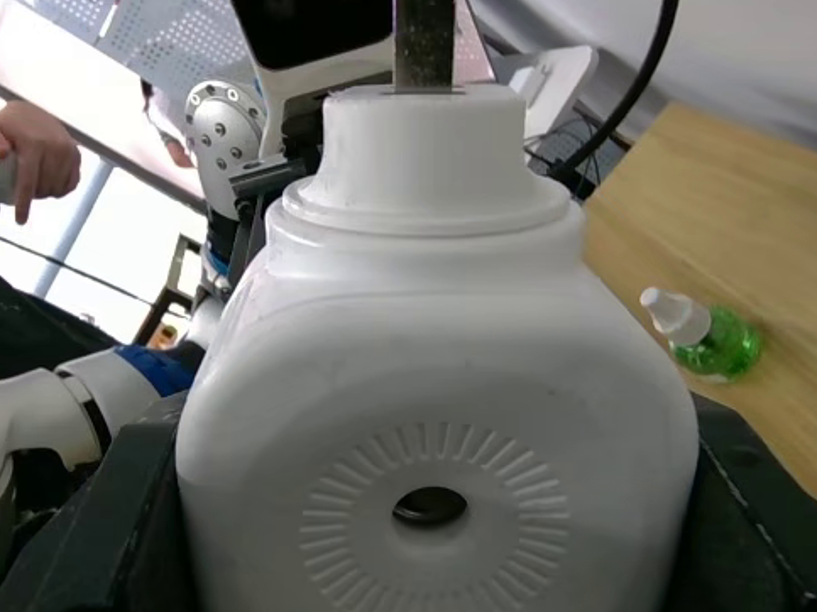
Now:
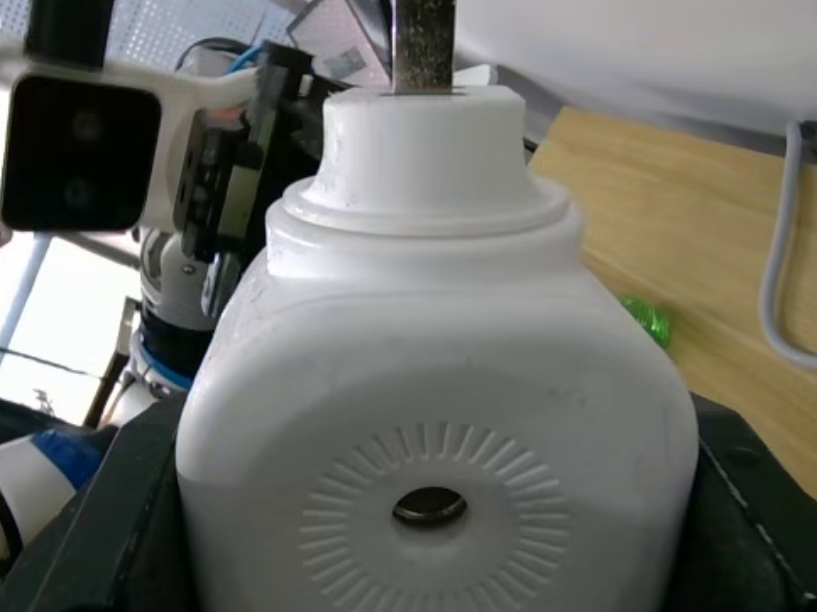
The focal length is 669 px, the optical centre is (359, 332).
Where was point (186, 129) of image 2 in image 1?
hidden
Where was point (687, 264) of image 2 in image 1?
[788, 283]
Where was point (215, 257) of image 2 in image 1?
hidden
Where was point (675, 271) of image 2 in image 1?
[774, 288]
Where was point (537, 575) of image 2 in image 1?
on the gripper
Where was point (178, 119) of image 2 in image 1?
hidden
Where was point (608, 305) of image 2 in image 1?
on the gripper
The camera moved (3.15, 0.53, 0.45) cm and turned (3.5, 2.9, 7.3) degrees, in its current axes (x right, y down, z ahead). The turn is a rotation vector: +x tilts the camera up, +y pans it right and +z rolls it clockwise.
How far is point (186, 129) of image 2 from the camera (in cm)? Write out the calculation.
Match in image 1: hidden, so can't triangulate
Estimated depth ≈ 18.1 cm
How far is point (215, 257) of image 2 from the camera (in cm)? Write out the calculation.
Match in image 1: hidden, so can't triangulate
Estimated depth ≈ 18.8 cm
